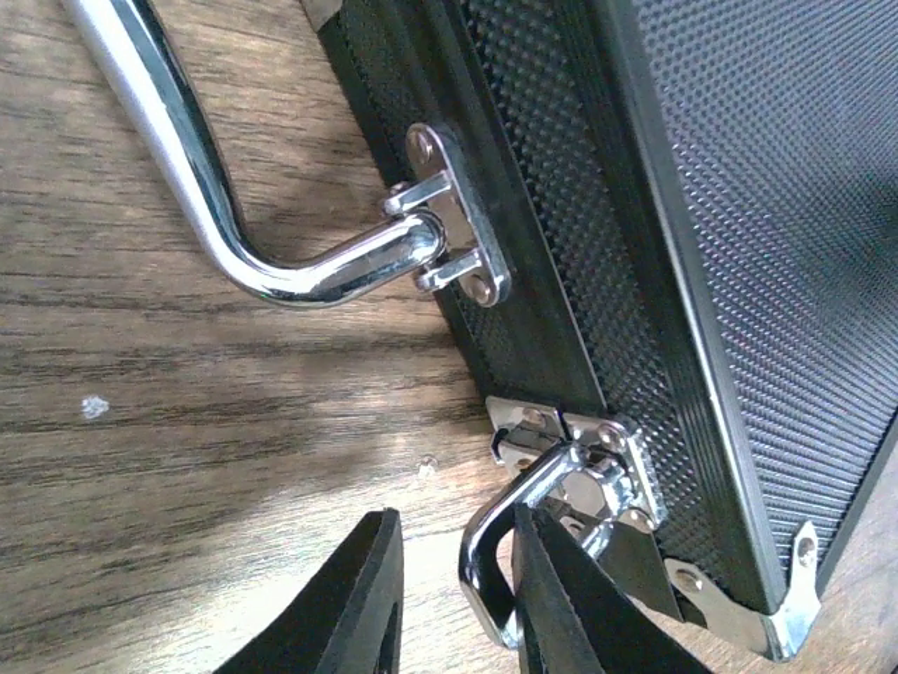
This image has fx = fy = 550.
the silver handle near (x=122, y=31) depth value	3.4 in
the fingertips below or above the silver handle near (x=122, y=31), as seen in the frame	below
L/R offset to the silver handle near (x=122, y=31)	left: 2.1 in
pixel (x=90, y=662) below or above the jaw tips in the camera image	below
